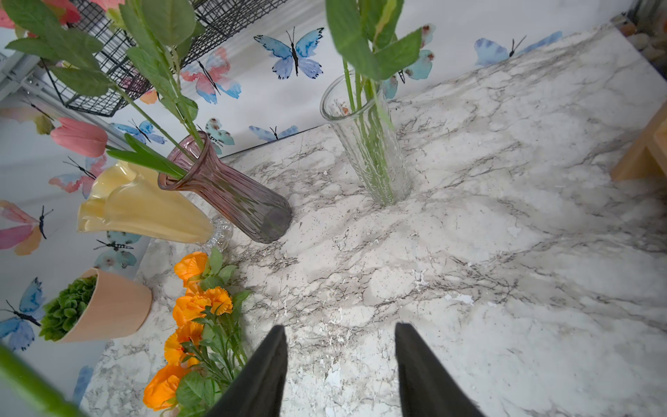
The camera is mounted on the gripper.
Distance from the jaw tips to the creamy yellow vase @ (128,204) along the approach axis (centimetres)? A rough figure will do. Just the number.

27

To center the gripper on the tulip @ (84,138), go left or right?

left

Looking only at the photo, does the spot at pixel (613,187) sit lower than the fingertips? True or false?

False

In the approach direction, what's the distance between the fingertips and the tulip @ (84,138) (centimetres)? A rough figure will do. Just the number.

22

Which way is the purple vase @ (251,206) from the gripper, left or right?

left

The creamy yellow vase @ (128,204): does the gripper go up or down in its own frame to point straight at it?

down

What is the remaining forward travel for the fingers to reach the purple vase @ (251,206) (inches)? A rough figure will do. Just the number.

11

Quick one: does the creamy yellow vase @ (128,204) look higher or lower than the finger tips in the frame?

Higher

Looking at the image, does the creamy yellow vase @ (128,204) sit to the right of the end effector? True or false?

False

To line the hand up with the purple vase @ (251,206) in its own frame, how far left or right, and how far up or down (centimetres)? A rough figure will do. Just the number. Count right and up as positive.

-14, -9

